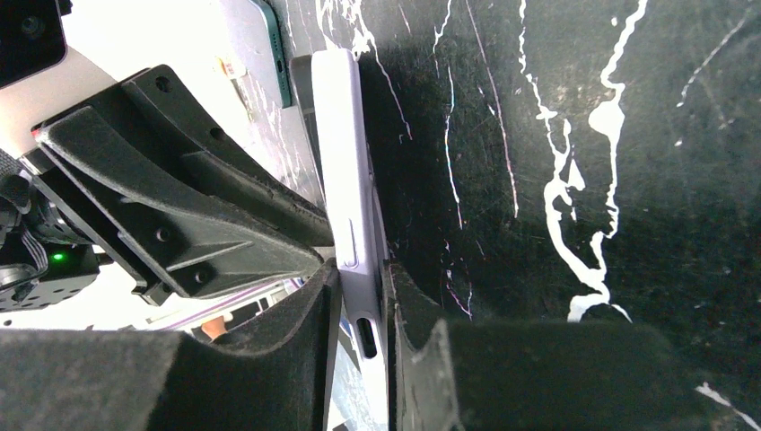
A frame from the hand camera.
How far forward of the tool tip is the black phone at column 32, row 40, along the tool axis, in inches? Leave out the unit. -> 3.1
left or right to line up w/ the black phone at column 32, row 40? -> left
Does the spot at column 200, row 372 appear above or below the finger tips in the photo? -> below
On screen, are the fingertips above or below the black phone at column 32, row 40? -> below
